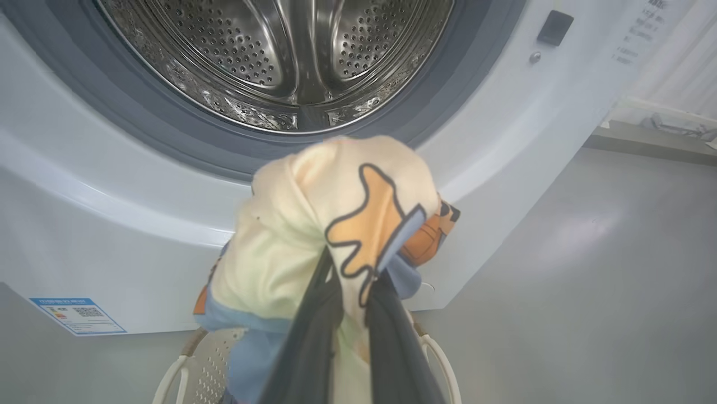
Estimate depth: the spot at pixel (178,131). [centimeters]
21.5 cm
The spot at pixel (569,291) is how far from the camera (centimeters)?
65.5 cm
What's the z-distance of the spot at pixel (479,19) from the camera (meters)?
0.200 m
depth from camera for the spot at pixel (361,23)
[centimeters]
48.2 cm
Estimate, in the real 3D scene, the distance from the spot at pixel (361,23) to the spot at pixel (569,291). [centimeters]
75.5 cm
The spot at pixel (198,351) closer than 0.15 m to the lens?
nope
